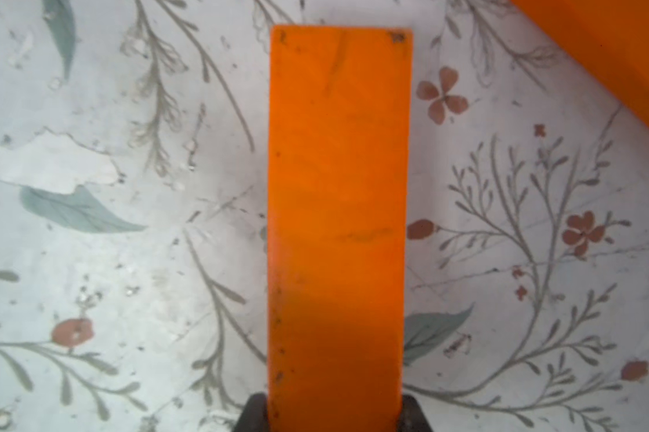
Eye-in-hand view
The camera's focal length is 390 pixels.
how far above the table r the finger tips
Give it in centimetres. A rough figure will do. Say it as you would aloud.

Two centimetres.

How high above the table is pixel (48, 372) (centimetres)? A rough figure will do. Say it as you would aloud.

Zero centimetres.

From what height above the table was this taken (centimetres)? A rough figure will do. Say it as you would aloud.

Eleven centimetres.

